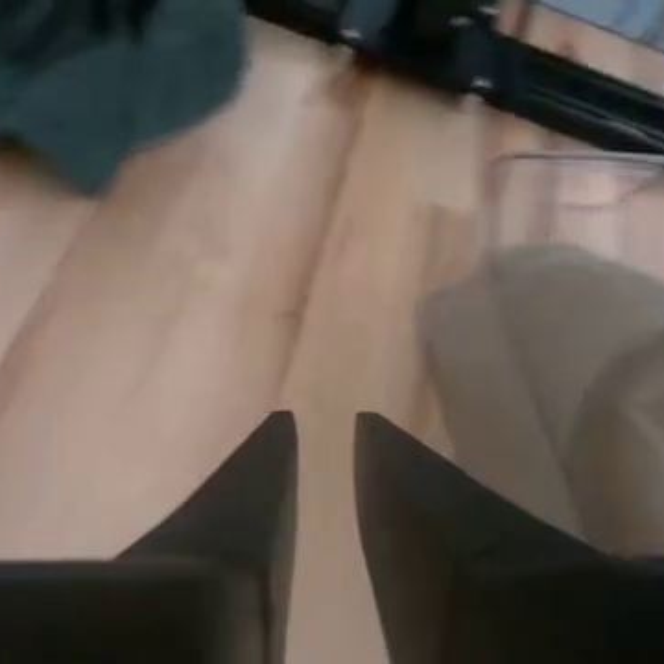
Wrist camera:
Moving forward 590mm along where it's aimed, does the hand stay short of the dark grey-green hat?
(A) Yes
(B) No

B

Up or down, in the image from the gripper's camera, to point the fingers at the dark grey-green hat?
(A) down
(B) up

B

To grab the dark grey-green hat, do I steer left or right?
(A) right
(B) left

B

